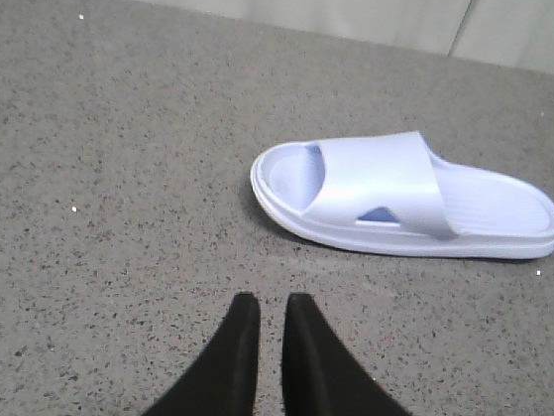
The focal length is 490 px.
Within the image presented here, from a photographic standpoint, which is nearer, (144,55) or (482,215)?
(482,215)

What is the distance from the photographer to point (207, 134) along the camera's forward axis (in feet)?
1.334

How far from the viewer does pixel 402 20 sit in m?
0.581

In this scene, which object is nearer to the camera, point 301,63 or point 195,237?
point 195,237

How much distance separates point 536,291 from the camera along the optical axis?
355 millimetres

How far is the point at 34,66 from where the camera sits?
1.401 ft

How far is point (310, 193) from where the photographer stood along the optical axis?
34.3 centimetres

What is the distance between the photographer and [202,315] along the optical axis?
0.949 ft

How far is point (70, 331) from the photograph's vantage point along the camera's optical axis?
0.268 meters

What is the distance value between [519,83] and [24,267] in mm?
563

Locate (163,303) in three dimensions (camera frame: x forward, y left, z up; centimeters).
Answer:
(29.0, 6.7, -5.6)

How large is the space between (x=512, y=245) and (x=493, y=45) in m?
0.349

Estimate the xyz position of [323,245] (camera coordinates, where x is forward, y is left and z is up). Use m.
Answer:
(0.346, -0.033, -0.027)

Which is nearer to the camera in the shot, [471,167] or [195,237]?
[195,237]

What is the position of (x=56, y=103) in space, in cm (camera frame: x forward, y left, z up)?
(39.7, 17.9, 8.5)

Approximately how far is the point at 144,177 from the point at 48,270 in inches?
3.83

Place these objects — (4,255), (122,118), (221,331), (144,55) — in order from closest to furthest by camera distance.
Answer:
1. (221,331)
2. (4,255)
3. (122,118)
4. (144,55)

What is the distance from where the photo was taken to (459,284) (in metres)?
0.345

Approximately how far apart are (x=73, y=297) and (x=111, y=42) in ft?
0.965

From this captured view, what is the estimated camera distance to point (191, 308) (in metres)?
0.291

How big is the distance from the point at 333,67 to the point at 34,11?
313mm

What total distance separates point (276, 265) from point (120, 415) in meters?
0.127

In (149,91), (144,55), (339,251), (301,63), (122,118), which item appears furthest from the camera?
(301,63)
